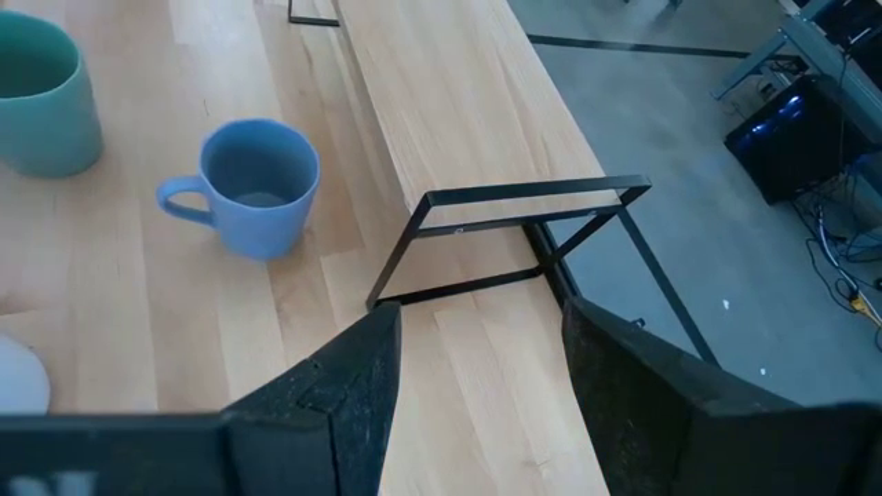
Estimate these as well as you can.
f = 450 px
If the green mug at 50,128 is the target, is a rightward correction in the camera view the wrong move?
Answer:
yes
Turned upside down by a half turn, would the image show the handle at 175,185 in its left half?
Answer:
no
